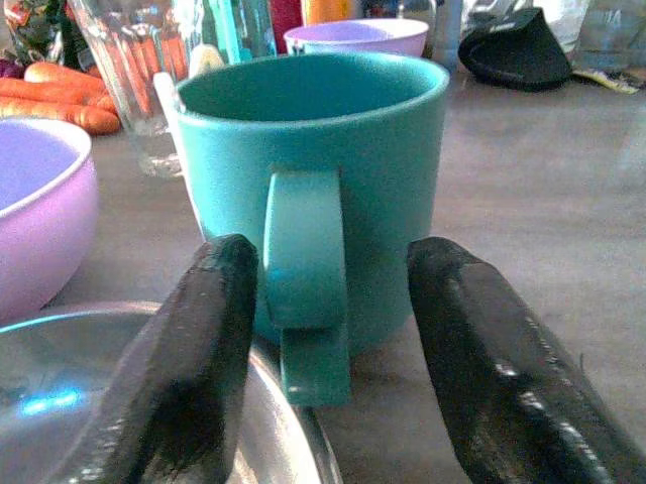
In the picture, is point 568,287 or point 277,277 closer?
point 277,277

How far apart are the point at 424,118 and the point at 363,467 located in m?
0.095

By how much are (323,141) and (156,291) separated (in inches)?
4.78

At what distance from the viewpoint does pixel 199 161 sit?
0.111 metres

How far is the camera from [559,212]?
0.212 meters

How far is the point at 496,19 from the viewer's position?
0.423 m

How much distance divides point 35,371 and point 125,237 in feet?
0.341

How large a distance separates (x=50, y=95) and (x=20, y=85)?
3.7 cm

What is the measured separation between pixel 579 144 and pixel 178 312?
0.303 meters

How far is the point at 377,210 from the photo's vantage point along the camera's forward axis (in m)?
0.111

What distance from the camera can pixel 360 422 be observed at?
120mm

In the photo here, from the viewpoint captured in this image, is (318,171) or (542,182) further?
(542,182)

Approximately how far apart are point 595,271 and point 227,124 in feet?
0.525

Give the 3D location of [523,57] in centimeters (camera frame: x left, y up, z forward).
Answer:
(-19.5, 17.3, 39.5)

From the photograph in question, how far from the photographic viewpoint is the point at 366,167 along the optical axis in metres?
0.102

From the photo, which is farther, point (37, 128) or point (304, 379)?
point (37, 128)

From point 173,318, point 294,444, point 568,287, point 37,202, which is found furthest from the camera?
point 568,287

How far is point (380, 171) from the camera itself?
0.104 metres

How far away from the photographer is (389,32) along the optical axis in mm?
410

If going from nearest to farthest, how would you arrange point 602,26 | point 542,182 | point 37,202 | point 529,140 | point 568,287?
point 37,202 → point 568,287 → point 542,182 → point 529,140 → point 602,26

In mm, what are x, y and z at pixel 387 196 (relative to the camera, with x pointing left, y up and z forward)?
(-17, 11, 110)

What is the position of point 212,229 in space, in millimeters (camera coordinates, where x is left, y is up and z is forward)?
(33, 2, 123)

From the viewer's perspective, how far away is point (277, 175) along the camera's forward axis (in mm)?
99
